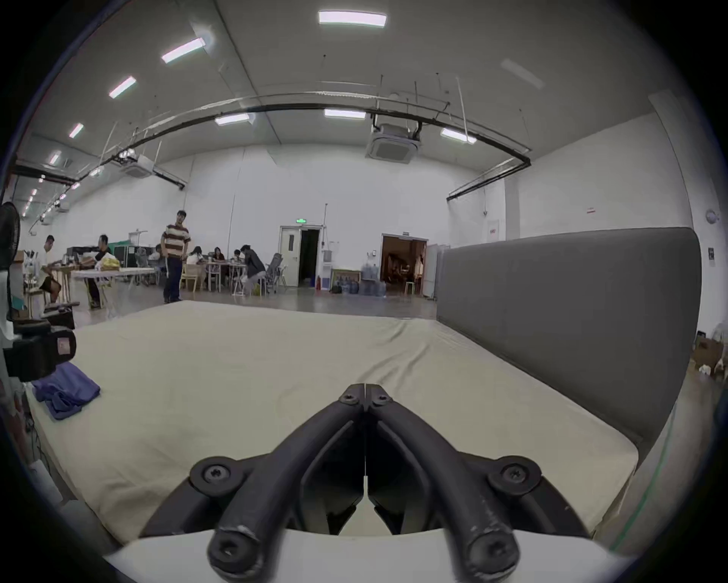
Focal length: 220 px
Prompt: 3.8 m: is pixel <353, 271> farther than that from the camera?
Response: yes

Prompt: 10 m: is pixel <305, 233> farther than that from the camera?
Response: no

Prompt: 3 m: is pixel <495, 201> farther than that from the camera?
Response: yes

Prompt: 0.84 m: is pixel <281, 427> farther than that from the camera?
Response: no

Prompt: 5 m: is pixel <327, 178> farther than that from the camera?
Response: yes

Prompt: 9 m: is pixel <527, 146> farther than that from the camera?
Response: no

